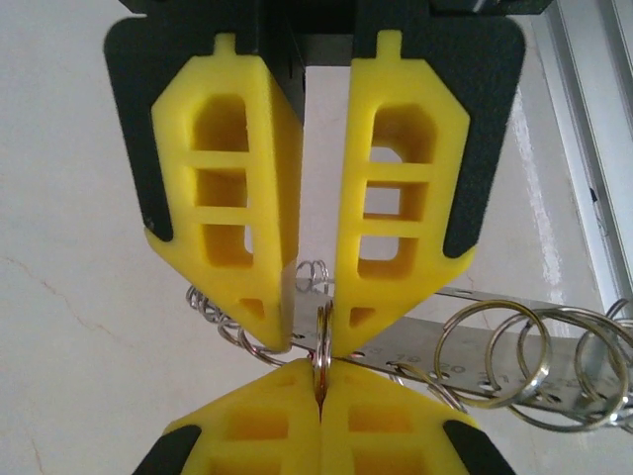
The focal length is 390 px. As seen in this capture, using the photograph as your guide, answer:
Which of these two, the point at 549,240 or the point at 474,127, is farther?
the point at 549,240

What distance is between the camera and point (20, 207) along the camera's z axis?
32.7cm

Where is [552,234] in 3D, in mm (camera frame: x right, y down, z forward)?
(149, -2, 244)

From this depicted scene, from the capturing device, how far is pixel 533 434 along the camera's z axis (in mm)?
236

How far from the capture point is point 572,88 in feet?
0.813

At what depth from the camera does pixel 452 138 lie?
6.3cm

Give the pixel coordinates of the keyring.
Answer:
(322, 332)

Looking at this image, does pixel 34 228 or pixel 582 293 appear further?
pixel 34 228

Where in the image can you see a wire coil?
(313,277)

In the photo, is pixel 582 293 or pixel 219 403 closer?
pixel 219 403

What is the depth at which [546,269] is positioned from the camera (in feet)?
0.796

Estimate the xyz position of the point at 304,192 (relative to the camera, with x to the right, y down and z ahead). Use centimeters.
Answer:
(-0.9, -3.2, 27.7)

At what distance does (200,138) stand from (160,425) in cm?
28.2

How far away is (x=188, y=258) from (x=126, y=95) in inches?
1.23

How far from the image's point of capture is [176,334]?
0.945 ft

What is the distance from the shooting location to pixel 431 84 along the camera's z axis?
0.197 feet

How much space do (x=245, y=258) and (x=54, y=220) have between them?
0.312 metres

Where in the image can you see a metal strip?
(498, 361)

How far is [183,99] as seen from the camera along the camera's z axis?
6.4cm

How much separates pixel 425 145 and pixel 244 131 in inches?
1.35
